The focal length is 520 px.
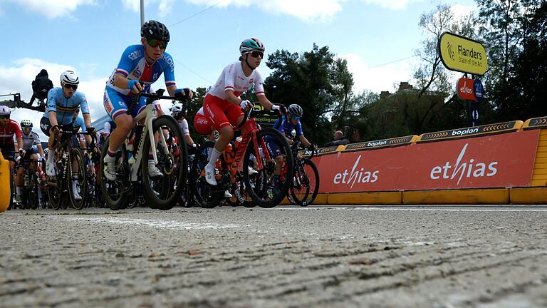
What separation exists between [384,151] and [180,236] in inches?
326

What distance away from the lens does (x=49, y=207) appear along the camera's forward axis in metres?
12.8

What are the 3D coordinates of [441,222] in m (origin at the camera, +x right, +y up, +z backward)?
(1.14, -0.46, -3.52)

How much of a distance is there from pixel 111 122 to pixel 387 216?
5396 millimetres

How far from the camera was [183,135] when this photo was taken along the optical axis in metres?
5.15

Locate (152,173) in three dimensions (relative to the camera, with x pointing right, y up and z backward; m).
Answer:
(-1.26, -0.20, -5.46)

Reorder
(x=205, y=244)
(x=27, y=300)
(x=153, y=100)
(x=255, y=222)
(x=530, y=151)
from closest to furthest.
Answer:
(x=27, y=300) < (x=205, y=244) < (x=255, y=222) < (x=153, y=100) < (x=530, y=151)

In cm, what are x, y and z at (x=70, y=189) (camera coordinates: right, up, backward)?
(-330, -57, -851)

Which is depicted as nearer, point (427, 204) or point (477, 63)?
point (427, 204)

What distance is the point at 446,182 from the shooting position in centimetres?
895

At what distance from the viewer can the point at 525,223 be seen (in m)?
3.36

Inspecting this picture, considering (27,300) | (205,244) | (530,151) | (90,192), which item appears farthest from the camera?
(90,192)

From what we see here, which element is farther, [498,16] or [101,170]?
[498,16]

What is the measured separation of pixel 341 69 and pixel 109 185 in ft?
146

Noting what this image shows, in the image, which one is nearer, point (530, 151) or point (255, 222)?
point (255, 222)

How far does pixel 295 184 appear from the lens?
360 inches

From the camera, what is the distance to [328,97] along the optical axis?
4838 cm

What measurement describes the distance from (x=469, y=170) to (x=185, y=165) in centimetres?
547

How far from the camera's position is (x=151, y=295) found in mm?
1190

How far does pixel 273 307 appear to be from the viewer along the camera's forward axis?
1.07 m

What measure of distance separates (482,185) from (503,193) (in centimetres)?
40

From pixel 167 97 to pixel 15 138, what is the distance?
7163 mm

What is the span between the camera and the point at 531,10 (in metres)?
34.4
